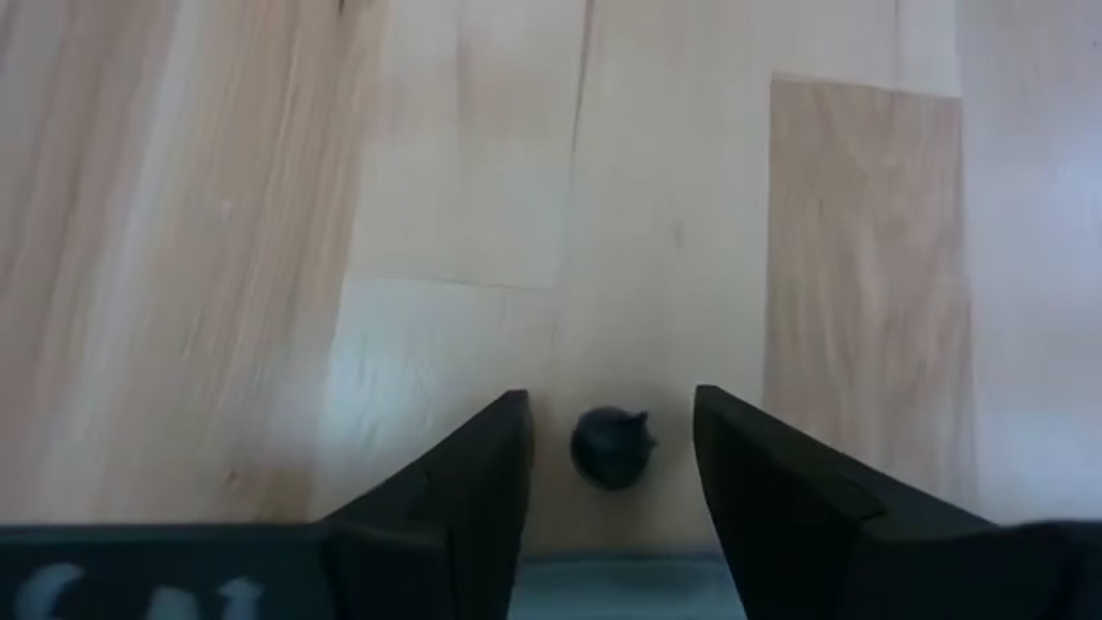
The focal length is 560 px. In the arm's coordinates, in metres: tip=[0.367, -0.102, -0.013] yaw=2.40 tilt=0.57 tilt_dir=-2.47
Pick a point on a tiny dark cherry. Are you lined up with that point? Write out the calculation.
Tiny dark cherry: pixel (612, 446)
Going straight down, the gripper lands at: (608, 412)
Offset right in the picture ≈ 0.000 m
Offset up in the picture ≈ -0.007 m
Picture right, in the arm's axes = (cos(yaw), sin(yaw)) = (cos(2.40), sin(2.40)) = (-0.737, 0.675)
Picture up, in the arm's axes = (-sin(yaw), cos(yaw)) = (-0.675, -0.737)
Move = offset right × picture right + offset up × picture up = 0.000 × (-0.737, 0.675) + (-0.007) × (-0.675, -0.737) = (0.005, 0.005) m
Goal = tip + move = (0.367, -0.102) + (0.005, 0.005) = (0.372, -0.097) m
Distance to move = √(0.005² + 0.005²) = 0.007 m
Lined up (within 0.02 m)? 0.007 < 0.02, so yes
